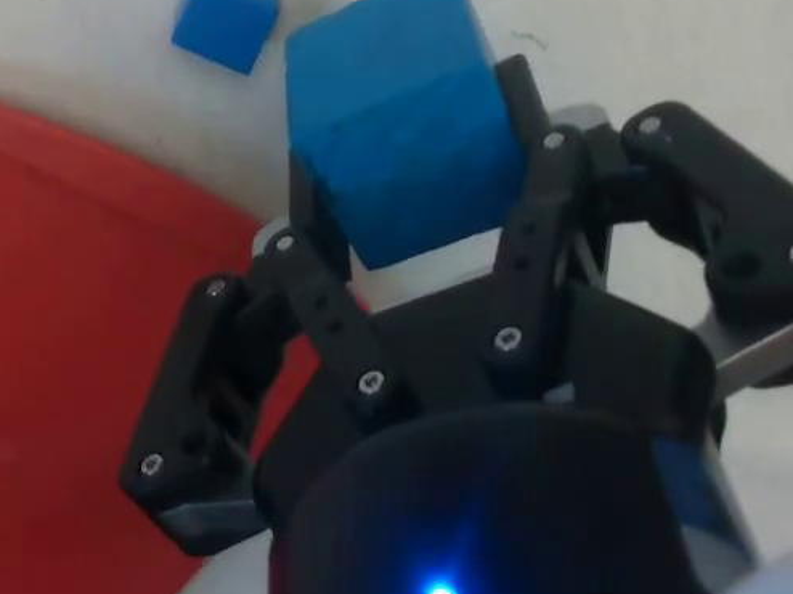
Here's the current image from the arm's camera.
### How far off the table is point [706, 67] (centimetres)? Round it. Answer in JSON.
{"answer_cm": 0}

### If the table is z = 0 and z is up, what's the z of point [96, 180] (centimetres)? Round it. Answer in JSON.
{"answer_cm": 3}

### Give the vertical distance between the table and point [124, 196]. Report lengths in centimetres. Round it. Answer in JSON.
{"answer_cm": 3}

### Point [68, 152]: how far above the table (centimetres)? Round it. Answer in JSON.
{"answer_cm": 3}

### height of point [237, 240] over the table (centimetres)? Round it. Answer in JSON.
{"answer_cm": 3}

